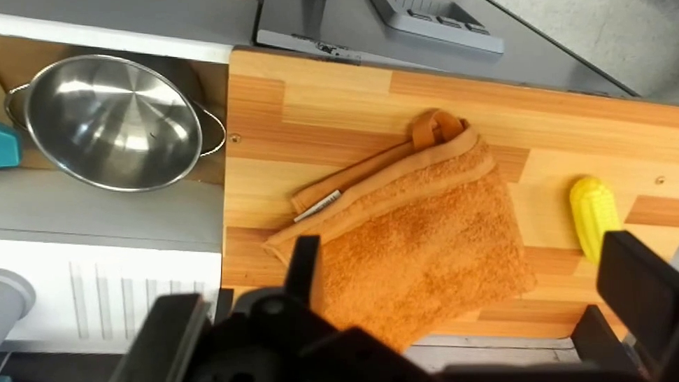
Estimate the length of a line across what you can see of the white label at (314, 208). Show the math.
Actual span ≈ 4.1 cm
Endpoints: (295, 222), (341, 191)
Apparent span = √((341 - 295)² + (222 - 191)²) = 55 px
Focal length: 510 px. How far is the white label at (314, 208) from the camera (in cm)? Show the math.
Depth = focal length · actual span / apparent span = 510 · 4.1 / 55 = 38.0 cm
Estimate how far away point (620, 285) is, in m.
0.146
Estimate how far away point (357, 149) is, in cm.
37.1
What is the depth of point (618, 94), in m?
0.401
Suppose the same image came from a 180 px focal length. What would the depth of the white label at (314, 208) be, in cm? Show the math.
Depth = focal length · actual span / apparent span = 180 · 4.1 / 55 = 13.4 cm
